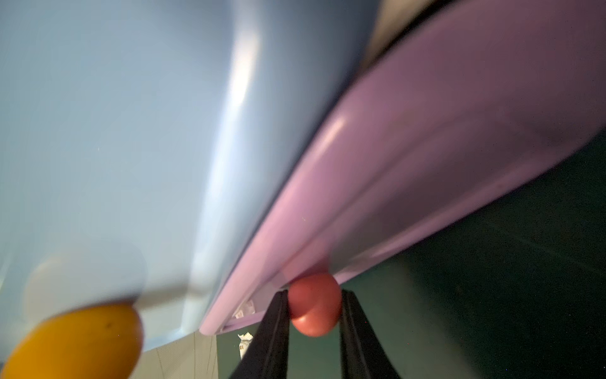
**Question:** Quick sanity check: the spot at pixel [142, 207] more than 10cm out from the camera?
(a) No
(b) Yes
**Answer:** (a)

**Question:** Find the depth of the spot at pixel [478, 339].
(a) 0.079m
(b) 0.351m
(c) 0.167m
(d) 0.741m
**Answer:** (a)

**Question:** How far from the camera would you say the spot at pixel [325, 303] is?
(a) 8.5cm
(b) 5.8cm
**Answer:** (a)

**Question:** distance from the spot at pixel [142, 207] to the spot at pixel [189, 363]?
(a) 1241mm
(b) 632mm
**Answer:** (b)

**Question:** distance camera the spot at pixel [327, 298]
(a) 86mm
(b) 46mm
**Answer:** (a)

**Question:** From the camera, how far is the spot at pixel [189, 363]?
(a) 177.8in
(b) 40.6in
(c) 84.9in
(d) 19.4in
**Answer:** (d)

